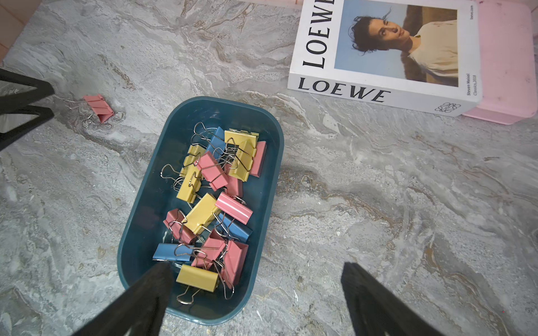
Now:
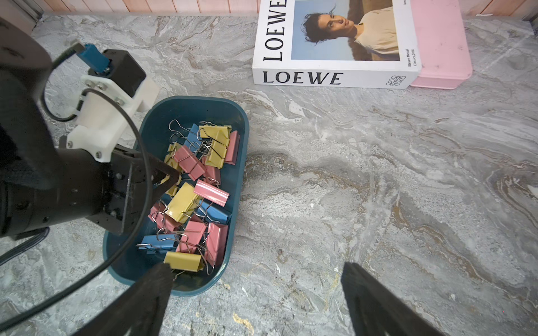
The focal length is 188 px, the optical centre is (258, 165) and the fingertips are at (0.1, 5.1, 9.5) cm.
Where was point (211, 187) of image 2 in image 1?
[233, 201]
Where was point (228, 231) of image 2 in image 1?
[248, 252]
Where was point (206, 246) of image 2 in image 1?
[224, 263]
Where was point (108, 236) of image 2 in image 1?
[125, 240]
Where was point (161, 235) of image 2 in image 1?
[178, 248]
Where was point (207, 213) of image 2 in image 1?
[226, 227]
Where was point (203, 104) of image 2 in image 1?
[232, 109]
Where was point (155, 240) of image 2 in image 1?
[171, 253]
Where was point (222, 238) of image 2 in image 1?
[241, 259]
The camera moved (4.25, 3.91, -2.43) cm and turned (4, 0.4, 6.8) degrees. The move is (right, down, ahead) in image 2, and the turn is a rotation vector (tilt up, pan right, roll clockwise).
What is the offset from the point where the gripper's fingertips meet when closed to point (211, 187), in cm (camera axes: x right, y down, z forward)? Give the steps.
In image 1: (233, 201)
Lens distortion: small
Corrected for the turn = (233, 201) rotated by (-4, -0.4, -6.8) degrees = (237, 218)
Shift in y = 218 - 187 = 31 px
Pixels from centre = 218 - 165 = 53 px
Depth = (focal length × move down - pixels from centre × move ahead) / shift = (188 × 3.91 - 53 × (-2.43)) / 31 = (735.08 - (-128.79)) / 31 = 863.87 / 31 = 27.9 cm
Right of the camera ≈ -6.9 cm
Down from the camera ≈ 3.0 cm
Offset = (right, down, depth) - fingertips = (-6.9, 3.0, 27.9) - (0.1, 5.1, 9.5) = (-7.0, -2.1, 18.4) cm
Would the fingertips close on that exact spot? no
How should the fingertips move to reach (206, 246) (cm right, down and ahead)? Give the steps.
In image 1: (224, 263)
Lens distortion: small
Corrected for the turn = (224, 263) rotated by (-4, -0.4, -6.8) degrees = (234, 284)
Shift in y = 284 - 246 = 38 px
Pixels from centre = 284 - 165 = 119 px
Depth = (focal length × move down - pixels from centre × move ahead) / shift = (188 × 3.91 - 119 × (-2.43)) / 38 = (735.08 - (-289.17)) / 38 = 1024.25 / 38 = 27.0 cm
Right of the camera ≈ -7.4 cm
Down from the camera ≈ 10.8 cm
Offset = (right, down, depth) - fingertips = (-7.4, 10.8, 27.0) - (0.1, 5.1, 9.5) = (-7.5, 5.7, 17.5) cm
Would the fingertips close on that exact spot? no
